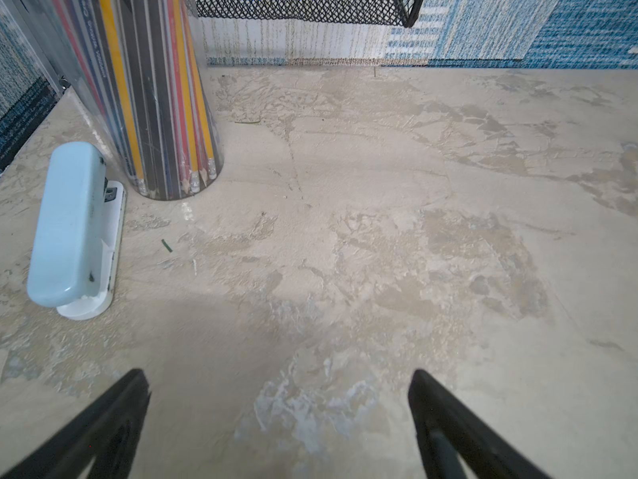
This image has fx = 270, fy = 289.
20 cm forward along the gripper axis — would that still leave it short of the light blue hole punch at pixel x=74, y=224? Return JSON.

{"estimate": false}

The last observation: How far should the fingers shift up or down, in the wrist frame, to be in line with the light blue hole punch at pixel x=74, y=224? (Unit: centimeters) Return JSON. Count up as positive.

{"up_cm": 1.8}

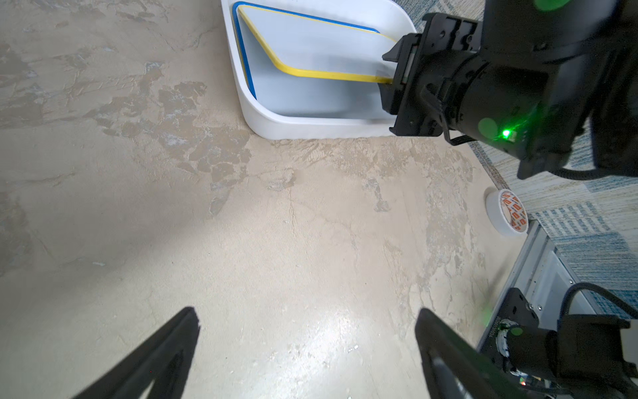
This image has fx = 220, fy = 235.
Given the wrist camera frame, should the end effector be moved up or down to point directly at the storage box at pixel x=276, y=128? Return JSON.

{"estimate": "up"}

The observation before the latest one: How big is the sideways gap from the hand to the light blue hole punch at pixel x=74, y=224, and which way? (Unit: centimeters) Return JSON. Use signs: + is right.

{"right_cm": -12.5}

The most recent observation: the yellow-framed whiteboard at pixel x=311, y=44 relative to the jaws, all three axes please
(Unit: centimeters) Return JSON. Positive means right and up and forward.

{"right_cm": 0.3, "up_cm": 12.3, "forward_cm": 33.9}

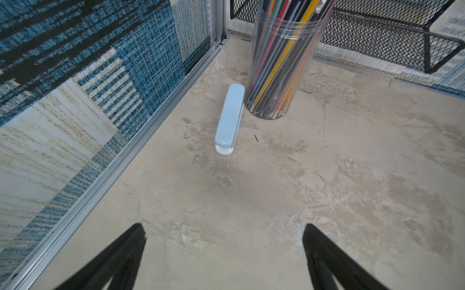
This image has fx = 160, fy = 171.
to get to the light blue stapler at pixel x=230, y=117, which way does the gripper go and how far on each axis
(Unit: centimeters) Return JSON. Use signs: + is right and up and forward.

{"right_cm": 0.7, "up_cm": 0.3, "forward_cm": 18.0}

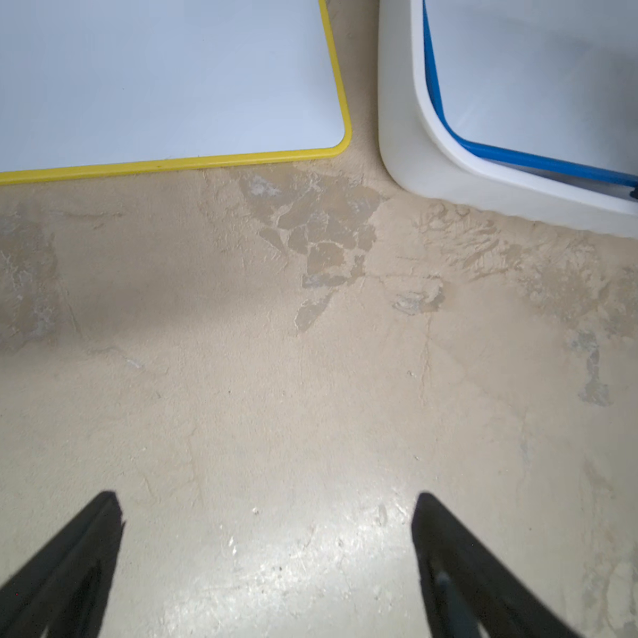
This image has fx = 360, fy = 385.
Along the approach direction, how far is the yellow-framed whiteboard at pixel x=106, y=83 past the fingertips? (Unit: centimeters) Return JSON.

{"estimate_cm": 21.3}

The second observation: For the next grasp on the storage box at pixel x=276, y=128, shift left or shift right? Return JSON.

{"estimate": "left"}

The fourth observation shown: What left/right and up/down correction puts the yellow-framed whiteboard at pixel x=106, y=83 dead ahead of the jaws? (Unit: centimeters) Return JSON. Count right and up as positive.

{"right_cm": -10.9, "up_cm": 10.6}

